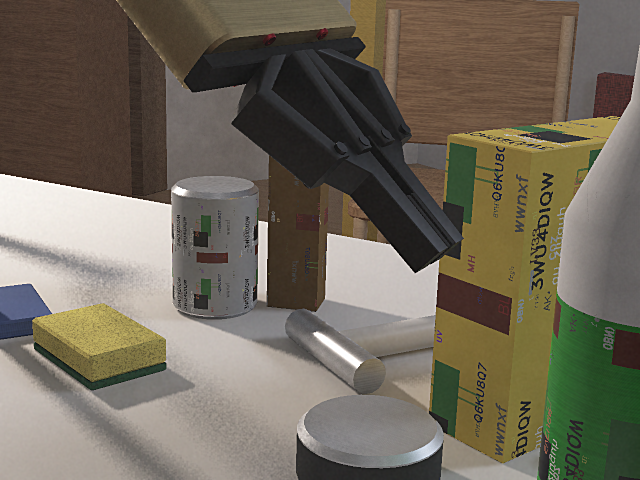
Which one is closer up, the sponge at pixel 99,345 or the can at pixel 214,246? sponge
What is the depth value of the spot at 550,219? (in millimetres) 547
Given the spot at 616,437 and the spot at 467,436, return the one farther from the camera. spot at 467,436
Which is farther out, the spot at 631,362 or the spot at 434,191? spot at 434,191
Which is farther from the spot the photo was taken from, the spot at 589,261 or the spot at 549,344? spot at 549,344
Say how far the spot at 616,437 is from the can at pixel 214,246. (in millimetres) 440
